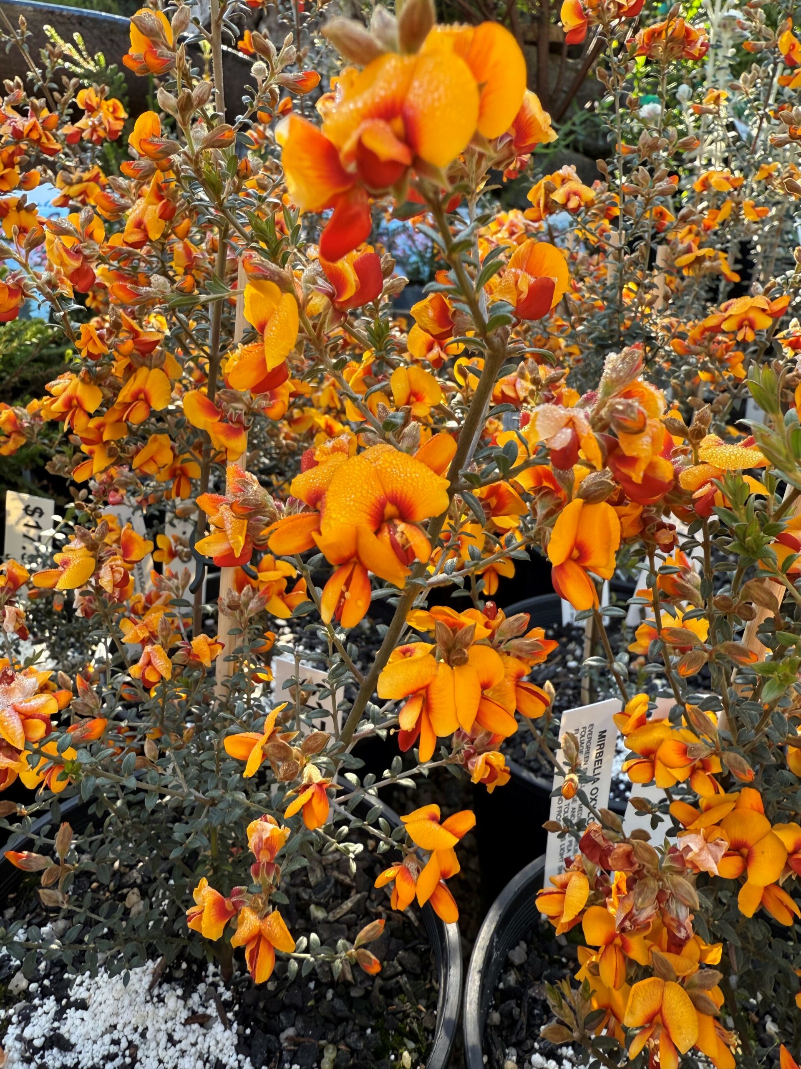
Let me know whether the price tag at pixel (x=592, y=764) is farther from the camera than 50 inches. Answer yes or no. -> no
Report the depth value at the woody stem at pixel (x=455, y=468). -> Depth: 14.4 inches.
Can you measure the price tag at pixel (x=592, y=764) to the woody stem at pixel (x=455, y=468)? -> ~8.3 inches
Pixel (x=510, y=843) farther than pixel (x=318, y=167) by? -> It's 14.1 inches farther away.
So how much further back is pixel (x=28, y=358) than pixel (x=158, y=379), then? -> by 10.7 inches
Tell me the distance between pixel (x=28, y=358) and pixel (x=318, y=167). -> Around 21.5 inches, point to point.
